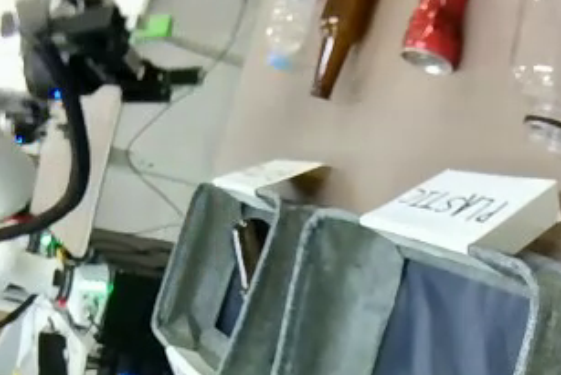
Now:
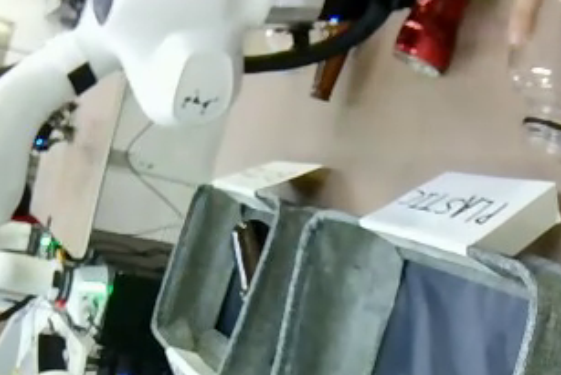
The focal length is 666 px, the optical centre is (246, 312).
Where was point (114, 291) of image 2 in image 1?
[114, 290]
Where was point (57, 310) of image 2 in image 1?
[58, 309]
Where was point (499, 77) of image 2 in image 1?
[501, 75]
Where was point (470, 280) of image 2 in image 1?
[471, 279]
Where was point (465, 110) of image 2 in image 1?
[465, 108]
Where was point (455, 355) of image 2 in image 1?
[456, 354]
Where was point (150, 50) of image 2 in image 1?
moved
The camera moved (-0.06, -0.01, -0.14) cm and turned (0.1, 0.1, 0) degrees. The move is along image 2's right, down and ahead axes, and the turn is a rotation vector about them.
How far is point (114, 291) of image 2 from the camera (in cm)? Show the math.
Same point in image 1: (114, 290)
Lens distortion: small
Corrected for the turn = (114, 290) rotated by (-0.1, -0.1, 0) degrees = (113, 291)
Parallax in x = 113 - 114 = -1 px, too small to triangulate
Depth by eye ≈ 189.6 cm
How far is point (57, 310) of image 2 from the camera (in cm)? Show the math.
Same point in image 1: (58, 309)
Lens distortion: small
Corrected for the turn = (58, 309) rotated by (-0.1, -0.1, 0) degrees = (57, 310)
Parallax in x = 57 - 57 = 0 px, too small to triangulate
Depth by eye ≈ 198.9 cm
